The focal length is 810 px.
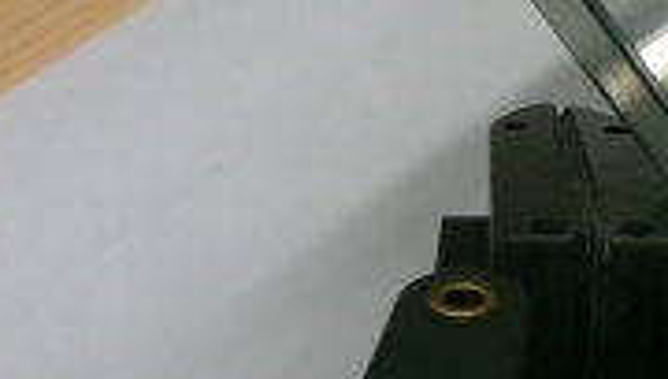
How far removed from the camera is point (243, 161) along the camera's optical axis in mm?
154

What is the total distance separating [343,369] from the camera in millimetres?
129

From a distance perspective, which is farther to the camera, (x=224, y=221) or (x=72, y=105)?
(x=72, y=105)

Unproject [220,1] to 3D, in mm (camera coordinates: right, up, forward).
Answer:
(-22, 38, 174)

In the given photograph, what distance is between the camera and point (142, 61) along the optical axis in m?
0.173

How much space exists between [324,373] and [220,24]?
7.7 cm

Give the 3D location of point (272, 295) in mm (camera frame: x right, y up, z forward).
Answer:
(-10, -18, 140)

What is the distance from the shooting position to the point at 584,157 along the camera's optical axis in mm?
100

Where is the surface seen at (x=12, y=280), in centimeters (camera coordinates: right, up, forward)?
(-5.6, -1.6, 15.8)

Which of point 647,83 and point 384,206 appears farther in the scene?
point 384,206

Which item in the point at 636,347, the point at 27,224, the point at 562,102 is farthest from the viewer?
the point at 27,224

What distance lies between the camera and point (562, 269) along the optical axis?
0.083 metres

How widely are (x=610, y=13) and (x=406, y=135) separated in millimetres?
56

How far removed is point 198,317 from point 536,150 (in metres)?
0.067

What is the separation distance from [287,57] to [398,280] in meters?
0.053

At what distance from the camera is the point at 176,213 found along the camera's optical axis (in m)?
0.153

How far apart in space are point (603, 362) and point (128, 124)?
112 millimetres

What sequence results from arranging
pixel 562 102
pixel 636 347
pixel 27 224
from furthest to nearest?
pixel 27 224, pixel 562 102, pixel 636 347

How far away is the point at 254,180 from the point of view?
15.1 cm

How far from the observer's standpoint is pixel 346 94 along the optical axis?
153 millimetres

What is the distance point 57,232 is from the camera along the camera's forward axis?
0.160 metres

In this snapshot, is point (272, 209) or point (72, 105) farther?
point (72, 105)
